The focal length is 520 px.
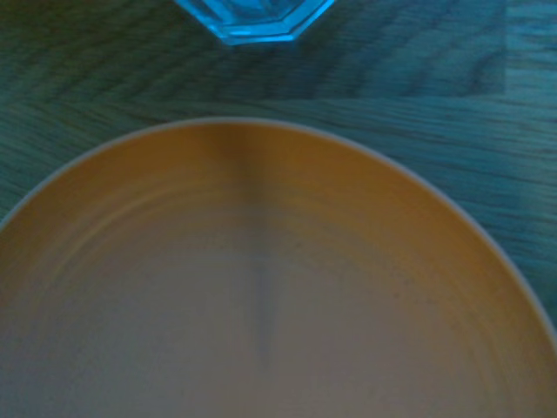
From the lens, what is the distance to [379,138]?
0.142 metres

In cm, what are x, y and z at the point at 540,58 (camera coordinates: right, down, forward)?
(6.5, -3.9, 13.5)

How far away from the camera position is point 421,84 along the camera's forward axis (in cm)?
14.2

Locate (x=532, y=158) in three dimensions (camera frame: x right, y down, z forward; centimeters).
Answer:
(6.3, -1.4, 13.4)

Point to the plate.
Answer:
[278,296]

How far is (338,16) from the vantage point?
0.483 ft

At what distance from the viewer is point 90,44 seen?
168mm

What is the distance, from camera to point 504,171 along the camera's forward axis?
0.444ft

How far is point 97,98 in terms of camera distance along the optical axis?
0.168 m

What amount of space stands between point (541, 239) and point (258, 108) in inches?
3.28

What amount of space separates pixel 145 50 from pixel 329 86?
0.200ft

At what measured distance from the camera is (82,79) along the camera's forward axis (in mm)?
170

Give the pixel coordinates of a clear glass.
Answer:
(253, 18)

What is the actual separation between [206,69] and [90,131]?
42 millimetres

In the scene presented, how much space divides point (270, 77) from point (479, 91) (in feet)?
0.190

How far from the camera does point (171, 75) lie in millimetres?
162
